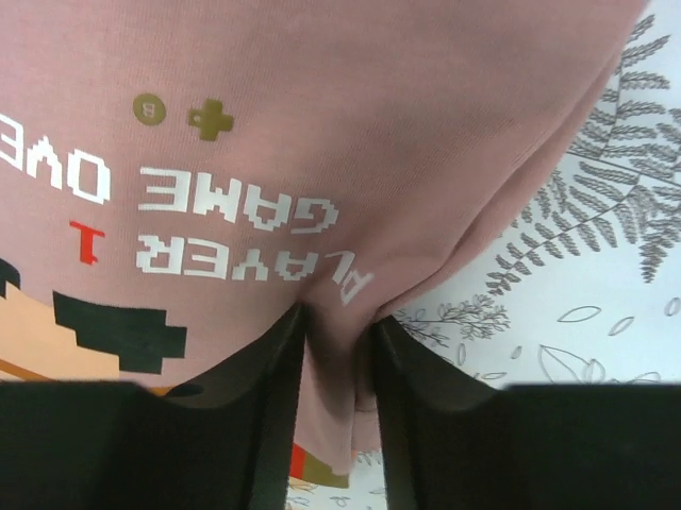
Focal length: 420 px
In camera coordinates, the spot at (181,166) has a depth of 10.5 centimeters.
From the lens, the spot at (447,169) is about 10.9 centimeters away.
The depth of the spot at (46,301) minus the depth of the spot at (575,386) comes out to 9.5 centimeters.
The spot at (246,108) lies at roughly 9.9 centimeters from the camera.
